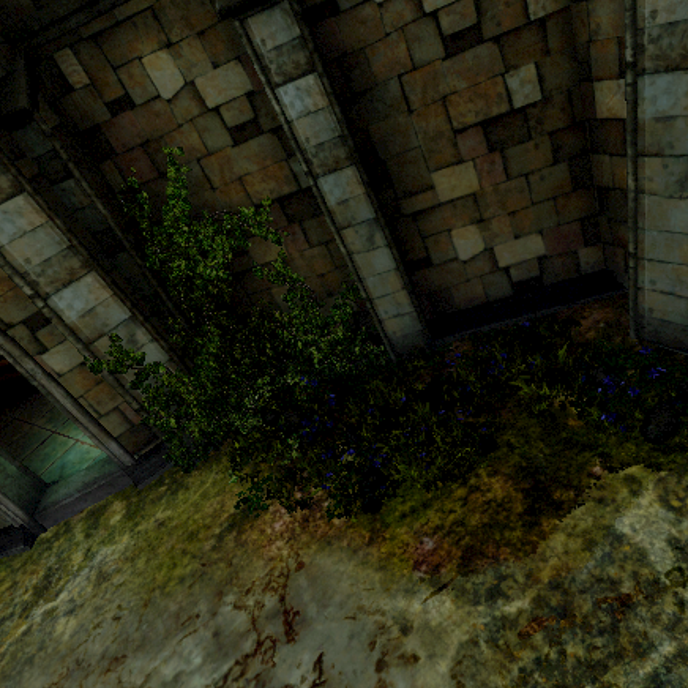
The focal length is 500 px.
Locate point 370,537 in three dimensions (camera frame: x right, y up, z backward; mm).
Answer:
(337, -2225, -5800)

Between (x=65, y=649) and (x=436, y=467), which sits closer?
(x=436, y=467)

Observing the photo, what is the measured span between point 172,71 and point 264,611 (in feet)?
22.1

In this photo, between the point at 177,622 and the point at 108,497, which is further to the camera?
the point at 108,497

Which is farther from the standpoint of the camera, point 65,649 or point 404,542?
point 65,649

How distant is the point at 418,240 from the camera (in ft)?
24.7

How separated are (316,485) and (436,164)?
15.2 ft

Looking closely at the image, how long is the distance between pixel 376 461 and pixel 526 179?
4.34 m

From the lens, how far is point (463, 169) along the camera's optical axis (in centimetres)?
684

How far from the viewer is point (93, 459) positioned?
1003 centimetres

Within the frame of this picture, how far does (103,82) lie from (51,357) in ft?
12.8

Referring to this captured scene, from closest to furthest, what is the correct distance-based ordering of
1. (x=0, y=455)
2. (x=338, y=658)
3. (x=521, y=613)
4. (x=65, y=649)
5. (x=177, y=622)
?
(x=521, y=613) → (x=338, y=658) → (x=177, y=622) → (x=65, y=649) → (x=0, y=455)

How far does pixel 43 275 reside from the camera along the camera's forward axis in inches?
280

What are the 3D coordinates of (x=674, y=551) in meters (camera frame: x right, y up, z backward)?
(2.98, -1.87, -4.19)

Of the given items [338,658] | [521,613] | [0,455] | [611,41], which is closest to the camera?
[521,613]

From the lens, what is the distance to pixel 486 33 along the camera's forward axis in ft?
19.5

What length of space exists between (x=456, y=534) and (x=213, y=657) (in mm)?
2895

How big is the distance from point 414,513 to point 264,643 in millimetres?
2043

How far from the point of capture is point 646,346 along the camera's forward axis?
581 cm

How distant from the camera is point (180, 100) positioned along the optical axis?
7.07 meters

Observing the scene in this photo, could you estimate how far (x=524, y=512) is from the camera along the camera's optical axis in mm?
5140

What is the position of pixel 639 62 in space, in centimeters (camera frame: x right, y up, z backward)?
(287, 272, -457)

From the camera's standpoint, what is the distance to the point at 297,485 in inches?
275
